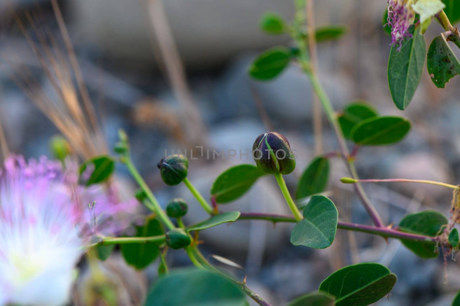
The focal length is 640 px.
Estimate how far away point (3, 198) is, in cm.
36.3
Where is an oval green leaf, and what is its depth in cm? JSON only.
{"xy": [406, 68], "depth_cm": 26.9}
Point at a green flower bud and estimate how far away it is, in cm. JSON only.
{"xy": [273, 154], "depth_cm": 27.3}
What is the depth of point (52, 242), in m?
0.36
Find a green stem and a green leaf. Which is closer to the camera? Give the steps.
Green stem: at (131, 240), depth ≈ 28.5 cm
Green leaf: at (195, 290), depth ≈ 21.0 cm
Compare the depths: 21.0 < 28.5
Closer to the camera: green leaf
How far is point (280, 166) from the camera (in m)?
0.28
